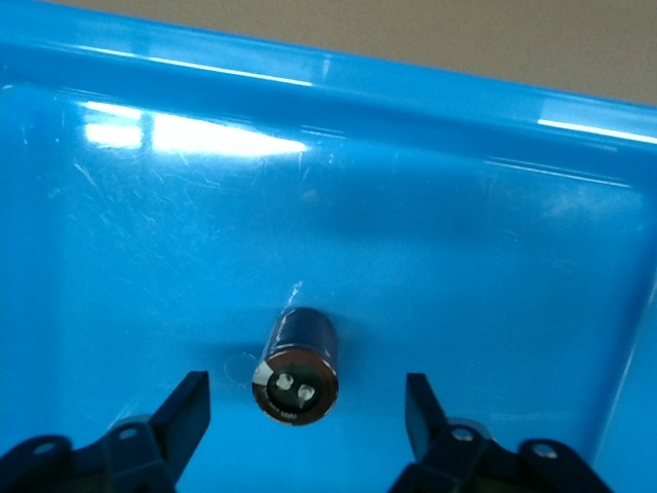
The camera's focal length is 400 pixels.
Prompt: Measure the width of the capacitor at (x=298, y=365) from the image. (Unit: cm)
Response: The width across the capacitor at (x=298, y=365) works out to 2.9 cm.

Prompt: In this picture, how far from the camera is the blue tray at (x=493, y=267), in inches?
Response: Measured from the camera, the blue tray at (x=493, y=267) is 6.8 in away.

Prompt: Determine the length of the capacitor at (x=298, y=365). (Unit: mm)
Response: The longest measurement of the capacitor at (x=298, y=365) is around 48 mm.

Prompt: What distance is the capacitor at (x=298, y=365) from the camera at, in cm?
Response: The capacitor at (x=298, y=365) appears at a camera distance of 13.8 cm.

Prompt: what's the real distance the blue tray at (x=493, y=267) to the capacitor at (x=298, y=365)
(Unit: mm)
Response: The distance separating the blue tray at (x=493, y=267) and the capacitor at (x=298, y=365) is roughly 94 mm.

